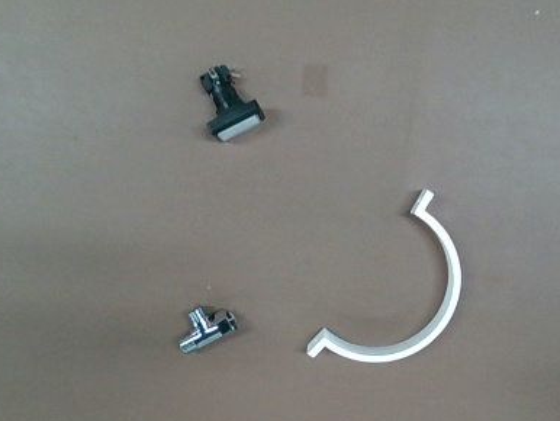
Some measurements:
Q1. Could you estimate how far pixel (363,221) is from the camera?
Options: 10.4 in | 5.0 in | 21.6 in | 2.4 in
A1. 21.6 in

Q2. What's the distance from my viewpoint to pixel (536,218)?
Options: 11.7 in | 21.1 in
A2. 21.1 in

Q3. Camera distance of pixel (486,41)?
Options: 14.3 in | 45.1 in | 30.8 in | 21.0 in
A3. 21.0 in

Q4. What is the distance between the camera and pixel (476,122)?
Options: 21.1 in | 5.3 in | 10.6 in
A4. 21.1 in

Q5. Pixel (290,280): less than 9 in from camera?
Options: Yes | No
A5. No

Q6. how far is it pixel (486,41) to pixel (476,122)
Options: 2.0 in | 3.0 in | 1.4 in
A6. 3.0 in

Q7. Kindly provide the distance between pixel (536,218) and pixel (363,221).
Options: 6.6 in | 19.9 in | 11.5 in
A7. 6.6 in

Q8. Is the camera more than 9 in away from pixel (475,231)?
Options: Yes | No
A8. Yes

